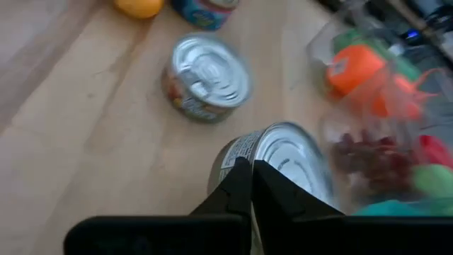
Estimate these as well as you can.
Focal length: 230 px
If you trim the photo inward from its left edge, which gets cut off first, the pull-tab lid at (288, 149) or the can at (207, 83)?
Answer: the can
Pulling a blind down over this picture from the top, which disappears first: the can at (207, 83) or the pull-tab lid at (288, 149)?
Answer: the can
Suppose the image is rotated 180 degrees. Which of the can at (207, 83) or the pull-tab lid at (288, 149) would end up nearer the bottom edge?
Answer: the can
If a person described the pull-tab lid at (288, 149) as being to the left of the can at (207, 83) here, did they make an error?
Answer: yes
